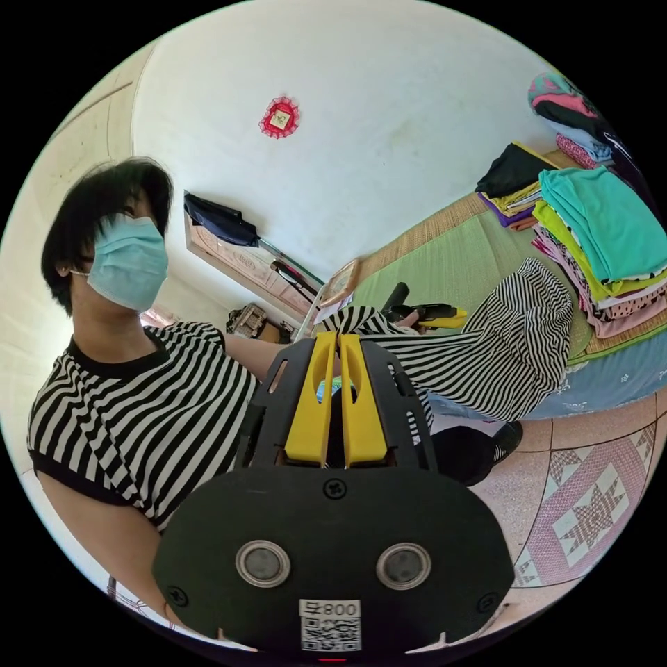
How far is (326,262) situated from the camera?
71.08 inches

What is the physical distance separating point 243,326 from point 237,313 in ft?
1.575

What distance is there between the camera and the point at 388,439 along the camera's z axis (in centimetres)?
6.3

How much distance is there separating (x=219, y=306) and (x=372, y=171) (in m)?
3.716

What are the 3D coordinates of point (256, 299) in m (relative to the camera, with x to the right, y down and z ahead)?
(-1.238, -0.612, 2.906)

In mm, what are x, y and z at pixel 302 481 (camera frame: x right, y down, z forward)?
(-9, 41, 46)

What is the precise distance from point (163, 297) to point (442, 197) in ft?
15.097

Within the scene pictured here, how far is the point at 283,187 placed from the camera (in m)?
1.220

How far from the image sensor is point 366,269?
1.474 m

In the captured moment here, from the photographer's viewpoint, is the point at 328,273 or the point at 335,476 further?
the point at 328,273

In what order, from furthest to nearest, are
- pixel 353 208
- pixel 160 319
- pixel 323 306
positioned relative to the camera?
1. pixel 160 319
2. pixel 323 306
3. pixel 353 208

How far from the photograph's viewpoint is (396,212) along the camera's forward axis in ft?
3.747

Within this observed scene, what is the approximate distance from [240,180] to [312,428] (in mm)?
1961

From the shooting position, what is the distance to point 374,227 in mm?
1312

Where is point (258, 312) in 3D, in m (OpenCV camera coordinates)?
(-1.250, -0.419, 3.041)

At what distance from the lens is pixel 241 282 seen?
8.812ft

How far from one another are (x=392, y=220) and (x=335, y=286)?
75.8 centimetres

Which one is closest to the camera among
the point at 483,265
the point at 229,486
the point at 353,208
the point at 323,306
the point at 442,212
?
the point at 229,486

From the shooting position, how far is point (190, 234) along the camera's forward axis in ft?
6.865

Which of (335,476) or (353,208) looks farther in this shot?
(353,208)

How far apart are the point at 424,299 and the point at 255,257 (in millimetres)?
2034

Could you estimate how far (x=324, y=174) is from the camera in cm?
106.1

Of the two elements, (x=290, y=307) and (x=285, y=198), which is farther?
(x=290, y=307)
